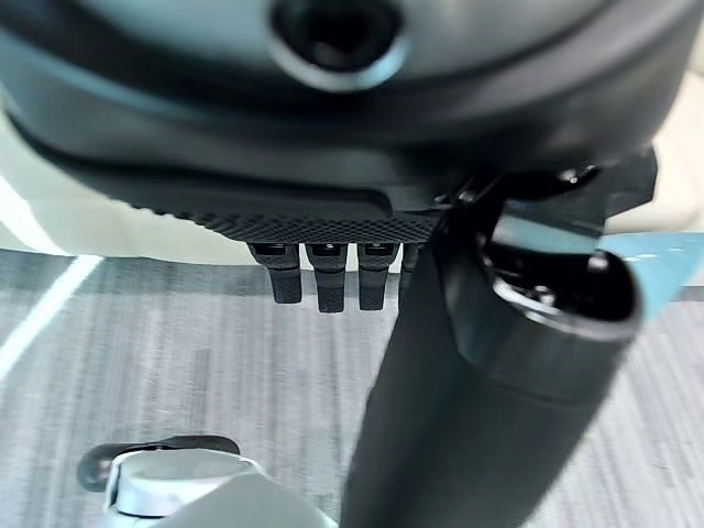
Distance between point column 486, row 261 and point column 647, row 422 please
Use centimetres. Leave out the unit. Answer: 105.2
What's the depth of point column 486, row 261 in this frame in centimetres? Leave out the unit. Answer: 5.6
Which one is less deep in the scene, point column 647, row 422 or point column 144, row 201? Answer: point column 144, row 201
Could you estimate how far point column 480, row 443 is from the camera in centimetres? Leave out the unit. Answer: 6.0
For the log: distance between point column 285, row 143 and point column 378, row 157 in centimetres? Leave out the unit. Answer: 1.4
